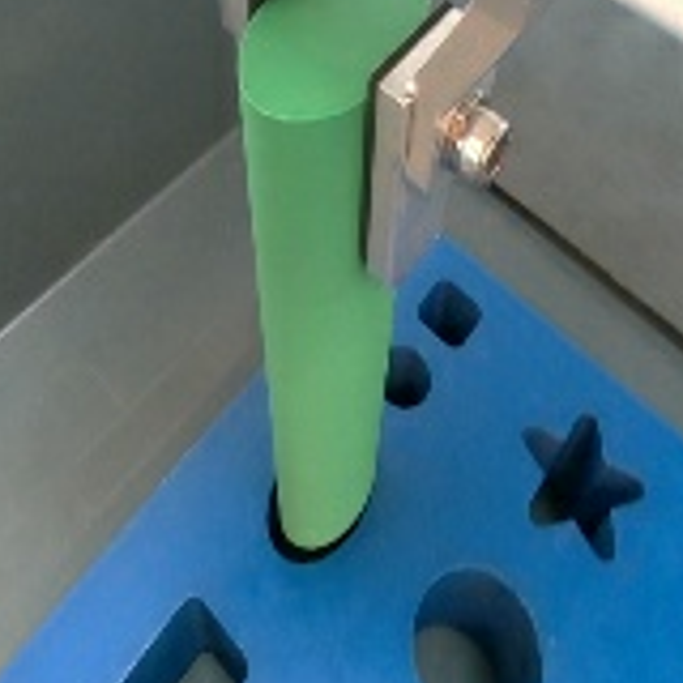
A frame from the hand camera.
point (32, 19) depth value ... 11.2 inches
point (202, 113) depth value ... 14.7 inches
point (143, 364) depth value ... 12.6 inches
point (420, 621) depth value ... 9.9 inches
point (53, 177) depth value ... 12.5 inches
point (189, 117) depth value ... 14.5 inches
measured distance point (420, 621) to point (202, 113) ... 9.5 inches
